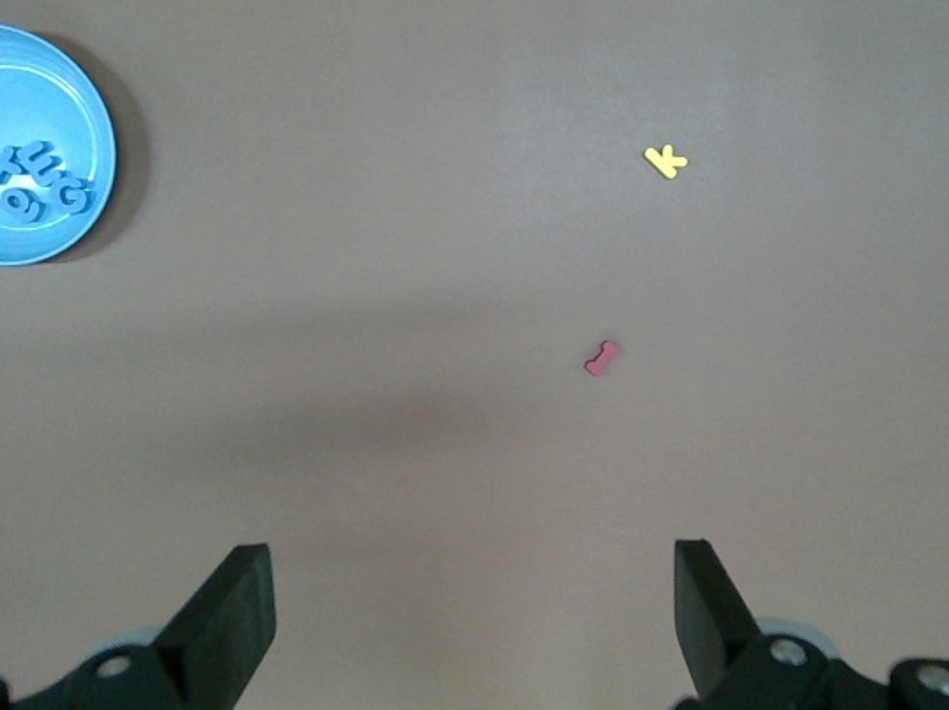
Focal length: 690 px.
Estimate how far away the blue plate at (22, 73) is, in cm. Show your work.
Real size: about 18.8 cm
Edge pixels: (34, 34), (34, 262)
Size in the image = 262 - 34 = 228 px
Distance = focal length * real size / size in the image = 690 * 18.8 / 228 = 56.9 cm
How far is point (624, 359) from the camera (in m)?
0.62
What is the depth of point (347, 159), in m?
0.60
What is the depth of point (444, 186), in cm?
60.0
